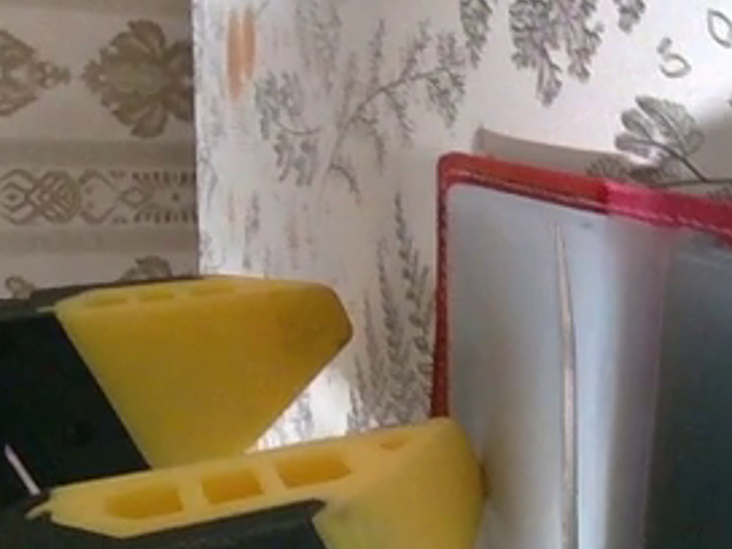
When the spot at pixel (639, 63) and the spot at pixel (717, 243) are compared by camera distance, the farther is the spot at pixel (639, 63).
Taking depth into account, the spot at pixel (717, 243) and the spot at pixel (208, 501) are 3.0 inches apart.
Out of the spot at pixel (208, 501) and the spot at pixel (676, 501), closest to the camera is the spot at pixel (676, 501).
